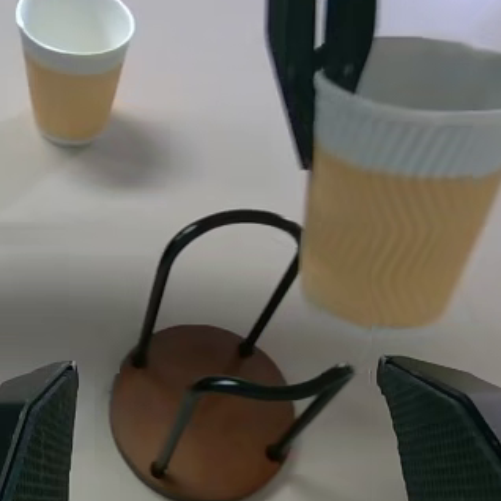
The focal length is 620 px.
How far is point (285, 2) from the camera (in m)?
0.19
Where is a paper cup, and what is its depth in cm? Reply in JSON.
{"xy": [77, 29], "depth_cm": 42.9}
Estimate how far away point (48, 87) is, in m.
0.40
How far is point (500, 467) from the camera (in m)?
0.07
